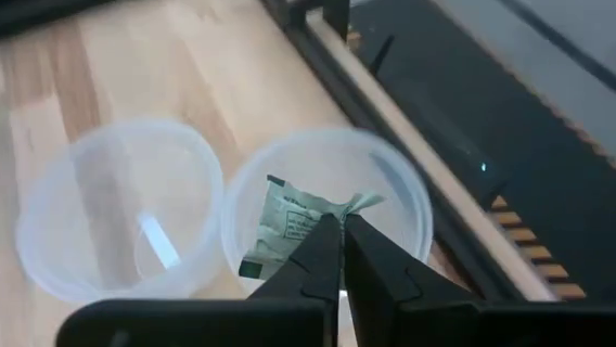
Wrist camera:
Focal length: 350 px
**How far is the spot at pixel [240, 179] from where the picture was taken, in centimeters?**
19.4 centimeters.

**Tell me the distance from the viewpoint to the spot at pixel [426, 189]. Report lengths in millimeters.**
Roughly 263 millimeters.

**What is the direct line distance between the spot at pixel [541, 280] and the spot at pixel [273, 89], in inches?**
10.3 inches or so.

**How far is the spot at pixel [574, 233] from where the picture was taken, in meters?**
Close to 1.085 meters.

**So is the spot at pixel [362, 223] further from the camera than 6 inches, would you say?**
nope

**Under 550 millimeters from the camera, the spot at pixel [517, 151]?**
nope

